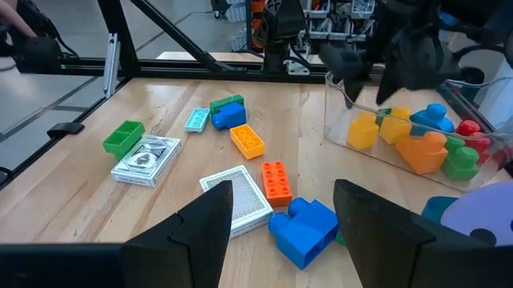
Am I, at my fingertips, closer than 20 cm to the green brick at pixel x=123, y=137? True or false?
False

Q: how far are the fingertips from the orange brick at pixel x=246, y=140 (centimeters)? Just the number.
30

on the wrist cam picture how far up or down is the blue brick at pixel x=304, y=228 from where the fingers aim
In centimeters, please. Just the number. Use signs: + is down.
12

In this camera frame, is the white card above or below where the gripper is pointing, i.e. should it move up or down?
down

Give me the range from the camera to the blue brick at pixel x=304, y=228. In centimeters, please. Just the number.
27

how far to the red-orange brick at pixel x=277, y=179 from the fingertips
In centimeters, please. Just the number.
24

How big is the gap between the gripper tips and the card pack (centimeters)? Just the number.
33

